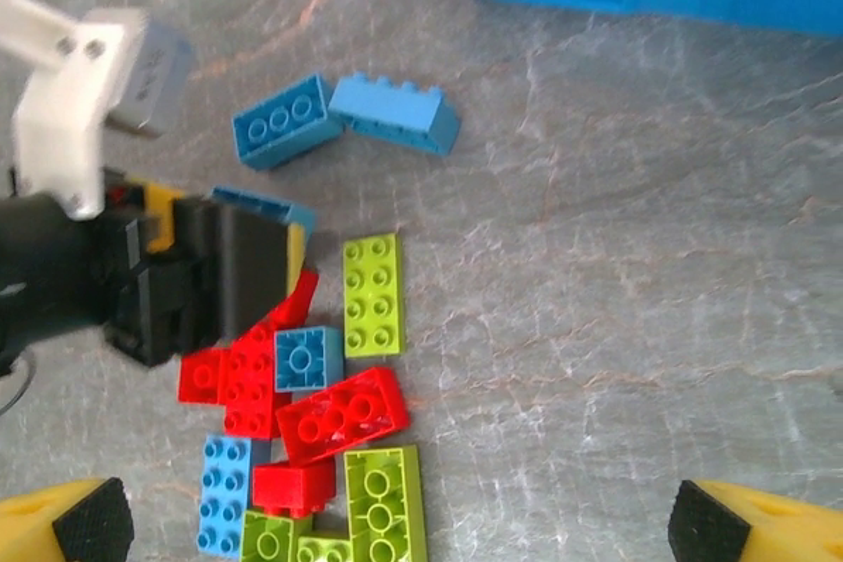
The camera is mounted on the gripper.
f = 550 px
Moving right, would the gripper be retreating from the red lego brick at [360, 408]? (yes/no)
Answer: yes
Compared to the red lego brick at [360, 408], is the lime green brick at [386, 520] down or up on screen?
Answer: down
